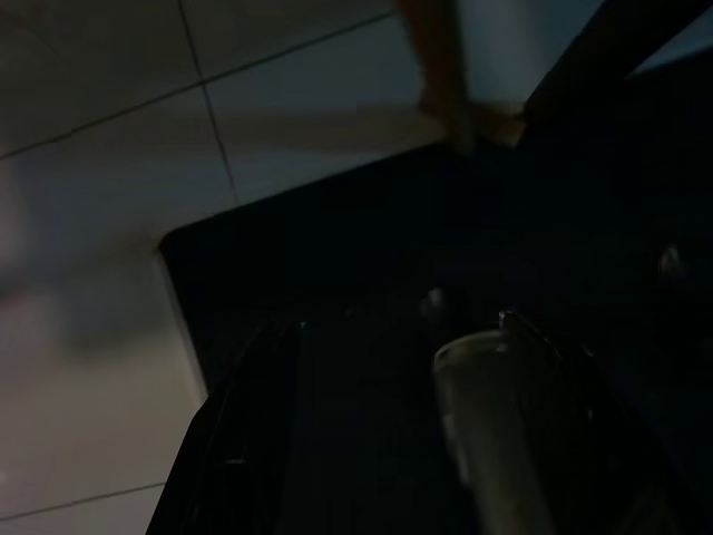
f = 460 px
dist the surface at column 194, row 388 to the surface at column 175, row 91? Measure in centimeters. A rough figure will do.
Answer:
43
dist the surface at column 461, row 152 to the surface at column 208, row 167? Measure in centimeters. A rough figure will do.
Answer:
35
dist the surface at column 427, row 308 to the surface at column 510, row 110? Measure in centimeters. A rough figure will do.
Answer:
27
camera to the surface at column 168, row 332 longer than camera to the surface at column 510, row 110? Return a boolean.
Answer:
true
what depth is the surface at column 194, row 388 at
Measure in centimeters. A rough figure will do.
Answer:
66
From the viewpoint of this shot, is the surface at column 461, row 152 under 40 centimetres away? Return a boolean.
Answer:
false
